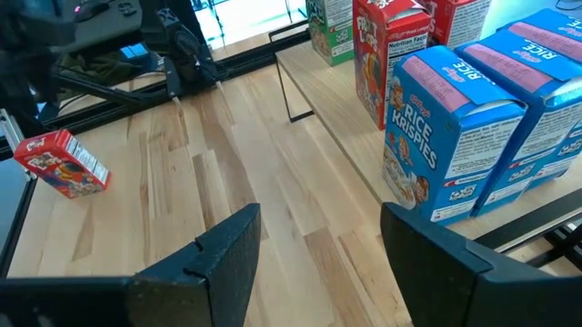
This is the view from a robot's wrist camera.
To grasp the blue cereal box at (456, 114), the jaws have to slide right.
Projected onto the approach axis, the distance from the fingertips to the blue cereal box at (456, 114) comes to 58 mm.
To line the gripper up with the blue cereal box at (456, 114) in its own frame, it must move 25 mm up.
